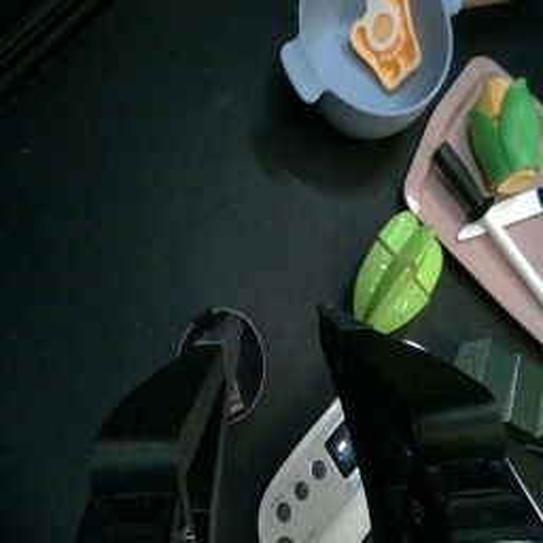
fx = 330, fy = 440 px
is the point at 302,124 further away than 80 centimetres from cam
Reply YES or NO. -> NO.
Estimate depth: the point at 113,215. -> Roughly 36.7 centimetres.
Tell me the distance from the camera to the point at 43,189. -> Roughly 36.7 centimetres.
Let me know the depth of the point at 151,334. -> Roughly 34.9 centimetres.
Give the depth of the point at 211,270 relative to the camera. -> Roughly 36.5 centimetres.
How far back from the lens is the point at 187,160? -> Roughly 38.5 centimetres.
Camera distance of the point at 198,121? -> Roughly 39.4 centimetres.
